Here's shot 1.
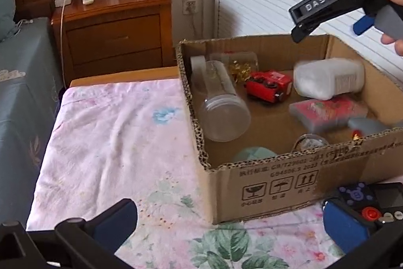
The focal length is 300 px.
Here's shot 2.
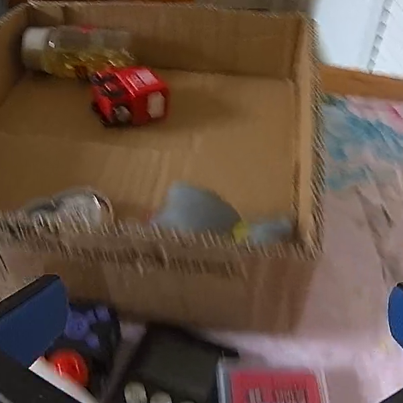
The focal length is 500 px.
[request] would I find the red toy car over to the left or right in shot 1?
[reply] right
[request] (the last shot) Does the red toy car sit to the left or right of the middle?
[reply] left
